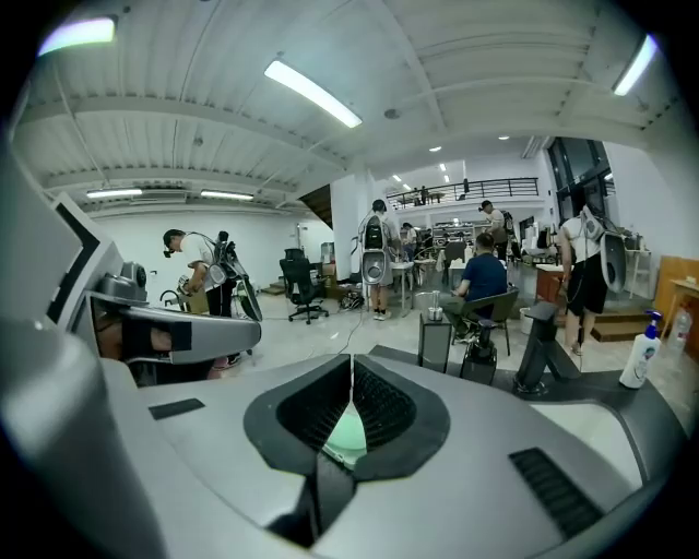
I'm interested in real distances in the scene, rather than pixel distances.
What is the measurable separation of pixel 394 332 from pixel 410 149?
9.014 ft

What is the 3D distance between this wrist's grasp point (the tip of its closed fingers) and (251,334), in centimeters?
7.8

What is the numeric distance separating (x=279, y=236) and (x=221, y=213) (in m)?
1.94

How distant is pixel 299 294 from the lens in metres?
2.35

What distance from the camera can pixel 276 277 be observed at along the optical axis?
5324 millimetres

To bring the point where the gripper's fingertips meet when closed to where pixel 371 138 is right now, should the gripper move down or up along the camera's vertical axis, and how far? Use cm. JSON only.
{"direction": "up", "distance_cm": 226.6}

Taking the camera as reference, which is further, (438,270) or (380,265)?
(438,270)

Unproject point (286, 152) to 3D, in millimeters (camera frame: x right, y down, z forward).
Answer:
(-1143, -2117, 2379)

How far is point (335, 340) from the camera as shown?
1.91m

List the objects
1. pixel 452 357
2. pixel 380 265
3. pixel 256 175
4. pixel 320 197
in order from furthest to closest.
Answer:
pixel 320 197, pixel 256 175, pixel 380 265, pixel 452 357

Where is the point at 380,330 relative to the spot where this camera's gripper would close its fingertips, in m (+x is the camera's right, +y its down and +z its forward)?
(0.372, 0.679, 1.974)

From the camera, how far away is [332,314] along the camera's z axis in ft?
8.86

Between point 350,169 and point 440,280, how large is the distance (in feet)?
9.32

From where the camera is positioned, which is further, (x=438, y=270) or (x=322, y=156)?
(x=438, y=270)

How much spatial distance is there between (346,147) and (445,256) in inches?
102.72

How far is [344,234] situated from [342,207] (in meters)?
0.58

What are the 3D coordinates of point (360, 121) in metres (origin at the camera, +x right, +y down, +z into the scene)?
(0.095, -1.753, 1.501)

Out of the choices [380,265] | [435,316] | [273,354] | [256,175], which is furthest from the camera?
[256,175]

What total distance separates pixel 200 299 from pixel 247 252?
2.04 metres

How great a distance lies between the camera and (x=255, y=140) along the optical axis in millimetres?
1898

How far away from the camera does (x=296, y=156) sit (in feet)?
7.95

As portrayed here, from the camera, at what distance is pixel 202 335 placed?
3.35 inches

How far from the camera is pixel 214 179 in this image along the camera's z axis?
2.43m

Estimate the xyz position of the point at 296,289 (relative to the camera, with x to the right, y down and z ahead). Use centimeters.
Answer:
(-83.1, 23.1, 237.1)

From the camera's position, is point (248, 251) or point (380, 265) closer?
point (380, 265)

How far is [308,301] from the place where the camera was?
2.40m

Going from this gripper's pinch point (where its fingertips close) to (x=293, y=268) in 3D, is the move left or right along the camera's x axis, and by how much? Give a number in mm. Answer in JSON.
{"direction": "left", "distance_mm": 836}
